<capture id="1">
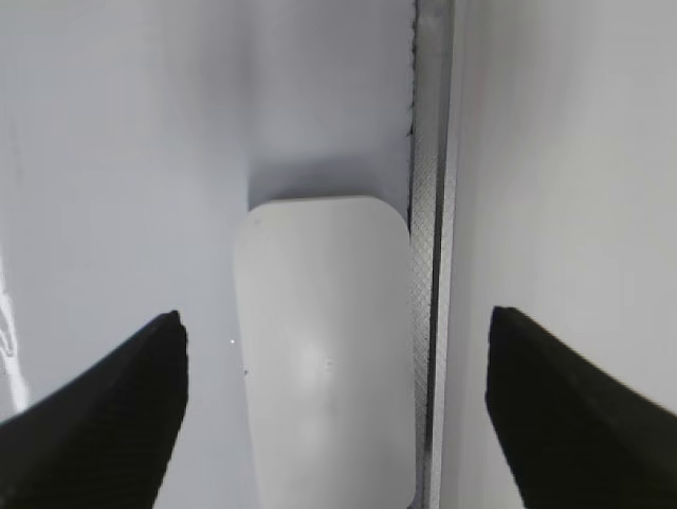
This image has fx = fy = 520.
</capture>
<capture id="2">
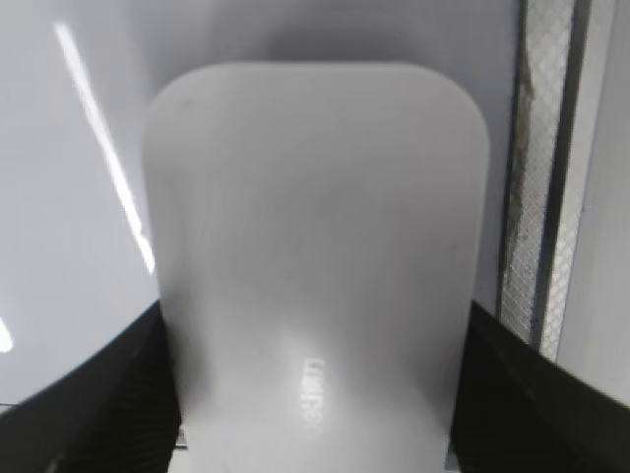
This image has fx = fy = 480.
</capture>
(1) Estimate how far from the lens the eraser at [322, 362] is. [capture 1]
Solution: Roughly 208 mm.
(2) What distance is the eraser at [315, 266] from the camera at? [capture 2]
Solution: I'd say 89 mm.
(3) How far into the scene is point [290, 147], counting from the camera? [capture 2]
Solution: Roughly 81 mm.
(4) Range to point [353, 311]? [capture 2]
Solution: Around 93 mm.
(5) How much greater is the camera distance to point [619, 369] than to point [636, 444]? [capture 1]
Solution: Estimated 160 mm.
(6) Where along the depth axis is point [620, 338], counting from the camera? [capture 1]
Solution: Close to 226 mm.
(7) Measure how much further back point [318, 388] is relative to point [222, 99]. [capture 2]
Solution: That's about 22 mm.
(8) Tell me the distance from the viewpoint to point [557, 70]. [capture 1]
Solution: Somewhere near 198 mm.
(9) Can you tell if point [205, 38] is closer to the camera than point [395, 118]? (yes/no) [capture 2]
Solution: no
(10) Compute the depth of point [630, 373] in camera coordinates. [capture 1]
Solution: Roughly 230 mm.
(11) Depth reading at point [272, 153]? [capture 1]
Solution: About 201 mm.
